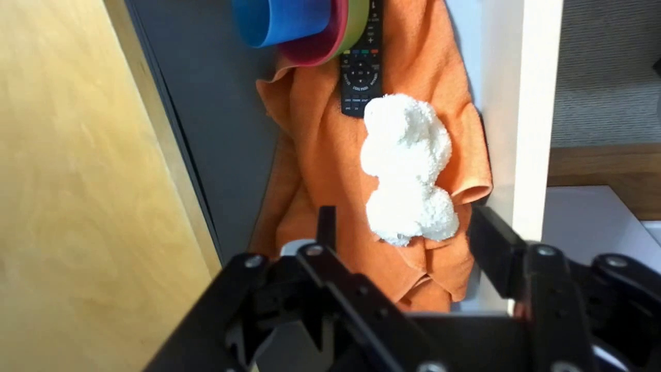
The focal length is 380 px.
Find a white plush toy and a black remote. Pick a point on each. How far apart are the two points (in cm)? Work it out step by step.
White plush toy: pixel (408, 170), depth ≈ 39.3 cm
Black remote: pixel (361, 77), depth ≈ 41.6 cm
Offset in the image plane ≈ 11.3 cm
Depth offset = 41.6 - 39.3 = 2.3 cm
Straight-line distance = √(offset in the image plane² + depth offset²) = √(11.3² + 2.3²) = 11.5 cm
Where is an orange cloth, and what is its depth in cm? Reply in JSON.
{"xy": [330, 170], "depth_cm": 46.1}
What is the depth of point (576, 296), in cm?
9.2
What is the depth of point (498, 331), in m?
0.090
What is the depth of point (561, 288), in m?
0.096
